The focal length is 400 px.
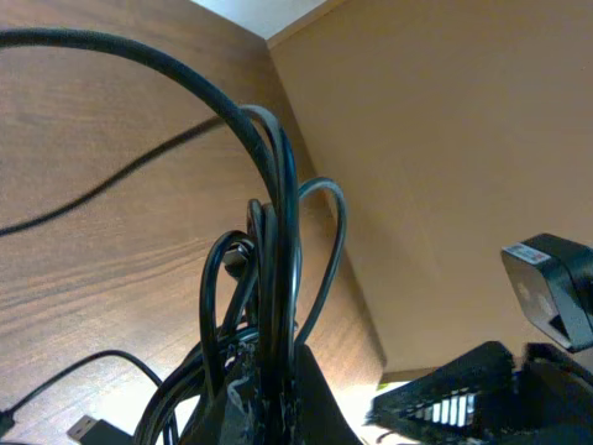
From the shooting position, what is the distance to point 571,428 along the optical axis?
0.487ft

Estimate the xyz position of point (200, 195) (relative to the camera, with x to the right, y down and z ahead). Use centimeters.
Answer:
(-12.8, -3.5, 53.3)

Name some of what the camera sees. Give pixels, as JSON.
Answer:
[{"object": "cables", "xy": [273, 247]}]

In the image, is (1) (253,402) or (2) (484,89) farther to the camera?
(2) (484,89)

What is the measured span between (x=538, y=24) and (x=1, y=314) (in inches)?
34.68

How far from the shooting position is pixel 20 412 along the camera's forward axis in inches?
10.83

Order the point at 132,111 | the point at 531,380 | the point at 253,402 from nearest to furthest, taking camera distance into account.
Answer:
the point at 253,402
the point at 531,380
the point at 132,111

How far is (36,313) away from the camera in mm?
305

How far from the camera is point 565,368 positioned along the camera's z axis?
19.0 centimetres

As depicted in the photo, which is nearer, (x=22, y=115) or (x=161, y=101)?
(x=22, y=115)

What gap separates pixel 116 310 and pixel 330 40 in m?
0.743

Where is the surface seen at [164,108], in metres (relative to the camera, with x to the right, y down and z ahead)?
(-0.174, -0.151, 0.525)

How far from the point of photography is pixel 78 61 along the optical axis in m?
0.425

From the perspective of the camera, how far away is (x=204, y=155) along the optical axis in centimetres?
56.9

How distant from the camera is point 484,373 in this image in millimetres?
208

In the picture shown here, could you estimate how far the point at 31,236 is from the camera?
1.055 ft

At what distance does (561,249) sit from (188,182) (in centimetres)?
43.5

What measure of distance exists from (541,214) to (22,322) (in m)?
0.817
